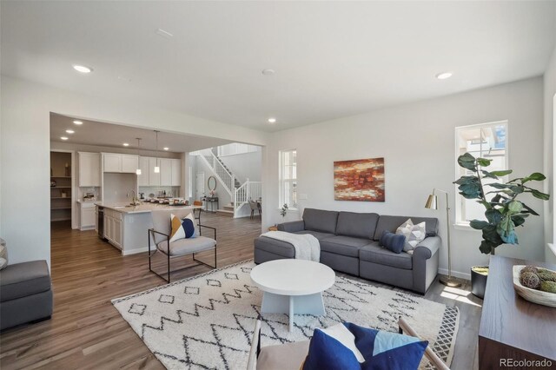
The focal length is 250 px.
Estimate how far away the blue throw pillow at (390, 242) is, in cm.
333.6
